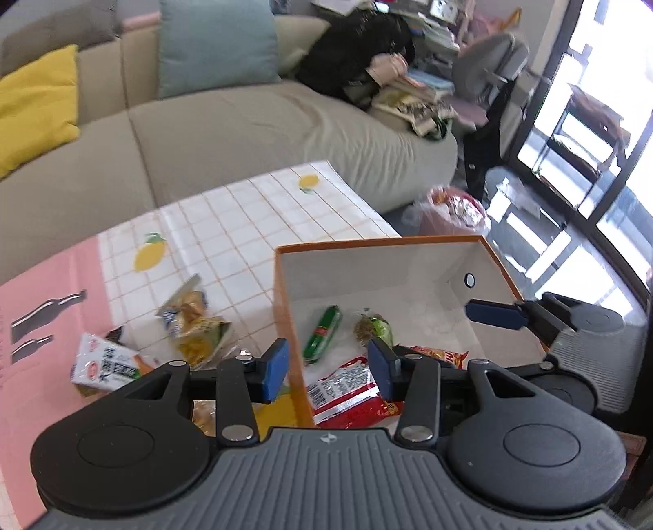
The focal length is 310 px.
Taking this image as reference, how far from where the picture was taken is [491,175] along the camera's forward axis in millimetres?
1753

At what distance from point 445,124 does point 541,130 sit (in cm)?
137.4

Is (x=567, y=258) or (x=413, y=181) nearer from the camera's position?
(x=413, y=181)

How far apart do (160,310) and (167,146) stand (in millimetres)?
482

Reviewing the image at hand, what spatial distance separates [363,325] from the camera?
39.1 centimetres

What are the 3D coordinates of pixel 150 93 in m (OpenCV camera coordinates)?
(-0.635, -0.640, 0.812)

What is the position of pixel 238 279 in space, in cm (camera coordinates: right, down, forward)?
(-12.9, 1.0, 42.6)

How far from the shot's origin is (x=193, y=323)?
1.005 ft

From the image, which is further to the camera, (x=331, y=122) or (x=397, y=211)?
(x=397, y=211)

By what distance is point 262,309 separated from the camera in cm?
40.2

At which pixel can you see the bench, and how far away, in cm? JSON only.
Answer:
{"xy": [253, 212], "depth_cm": 51.9}

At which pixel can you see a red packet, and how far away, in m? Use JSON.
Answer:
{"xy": [347, 391], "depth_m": 0.317}

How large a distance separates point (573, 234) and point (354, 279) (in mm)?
2061

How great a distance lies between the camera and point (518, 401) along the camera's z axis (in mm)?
63

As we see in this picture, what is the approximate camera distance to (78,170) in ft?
1.69

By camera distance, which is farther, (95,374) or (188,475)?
(95,374)

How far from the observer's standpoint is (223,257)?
1.465 ft

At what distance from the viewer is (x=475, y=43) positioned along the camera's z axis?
0.82 m

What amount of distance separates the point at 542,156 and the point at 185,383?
90.19 inches
